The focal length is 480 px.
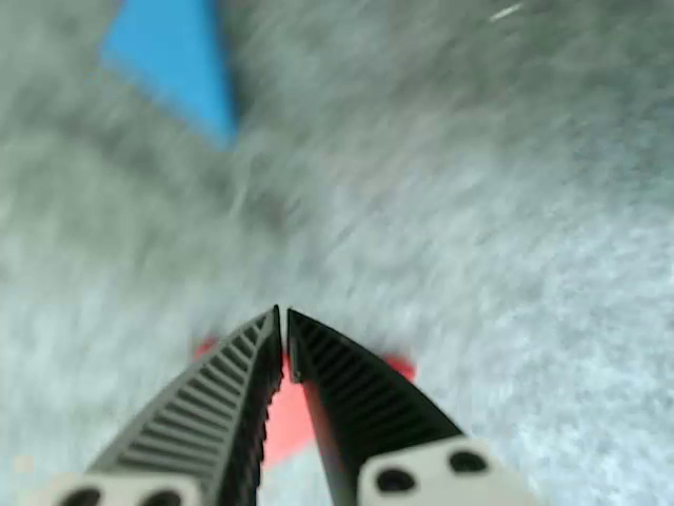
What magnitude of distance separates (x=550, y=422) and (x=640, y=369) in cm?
3.2

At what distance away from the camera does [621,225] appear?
0.126 m

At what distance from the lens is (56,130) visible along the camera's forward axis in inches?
4.81

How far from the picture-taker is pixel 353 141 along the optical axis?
0.121 metres

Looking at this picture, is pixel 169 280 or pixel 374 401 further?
pixel 169 280

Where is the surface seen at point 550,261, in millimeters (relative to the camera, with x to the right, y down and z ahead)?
(62, 4, 132)

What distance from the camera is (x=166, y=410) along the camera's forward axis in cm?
8.7

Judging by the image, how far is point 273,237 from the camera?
0.438 ft

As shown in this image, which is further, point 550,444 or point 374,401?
point 550,444

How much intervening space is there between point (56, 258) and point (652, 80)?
0.535ft

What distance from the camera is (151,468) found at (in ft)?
0.245

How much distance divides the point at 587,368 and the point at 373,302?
7.0 centimetres

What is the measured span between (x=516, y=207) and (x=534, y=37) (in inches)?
1.60

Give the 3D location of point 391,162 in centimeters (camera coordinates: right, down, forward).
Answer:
(1.7, -2.2, 12.3)

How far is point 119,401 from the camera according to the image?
0.168m

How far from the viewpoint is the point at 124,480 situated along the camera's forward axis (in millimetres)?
70

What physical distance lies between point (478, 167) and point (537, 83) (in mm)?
23

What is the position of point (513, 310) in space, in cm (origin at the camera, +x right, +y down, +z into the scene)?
(5.4, 1.8, 14.0)

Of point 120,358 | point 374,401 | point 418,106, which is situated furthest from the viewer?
point 120,358

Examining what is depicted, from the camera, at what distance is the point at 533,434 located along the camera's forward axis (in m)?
0.160

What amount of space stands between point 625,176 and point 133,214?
0.423 feet

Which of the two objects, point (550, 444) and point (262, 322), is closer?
point (262, 322)

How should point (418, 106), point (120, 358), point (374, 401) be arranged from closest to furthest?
point (374, 401)
point (418, 106)
point (120, 358)
